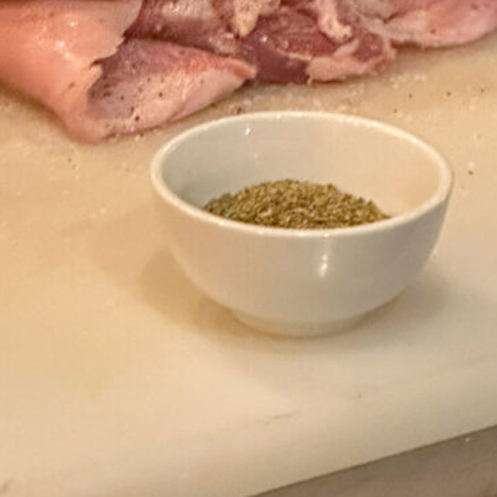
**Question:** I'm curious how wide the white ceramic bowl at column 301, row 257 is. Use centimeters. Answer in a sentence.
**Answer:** The width across the white ceramic bowl at column 301, row 257 works out to 11.1 cm.

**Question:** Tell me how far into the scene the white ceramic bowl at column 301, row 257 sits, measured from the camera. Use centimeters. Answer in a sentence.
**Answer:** In camera coordinates, the white ceramic bowl at column 301, row 257 has a depth of 115.4 cm.

